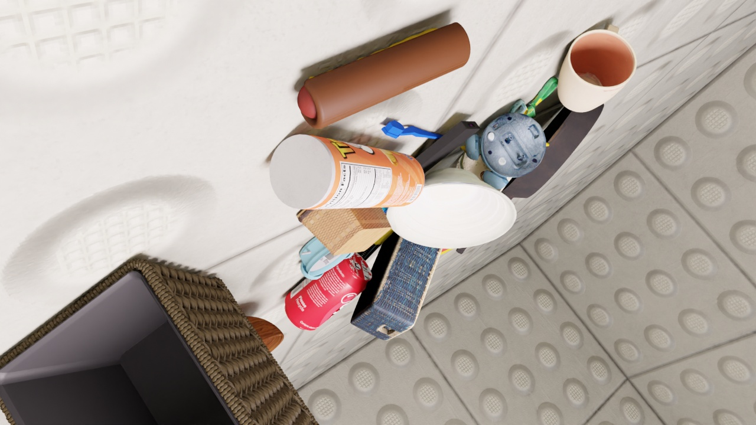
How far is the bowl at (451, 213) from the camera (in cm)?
76.0
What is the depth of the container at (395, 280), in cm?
87.1
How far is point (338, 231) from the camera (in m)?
0.616
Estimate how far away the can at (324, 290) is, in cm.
87.2
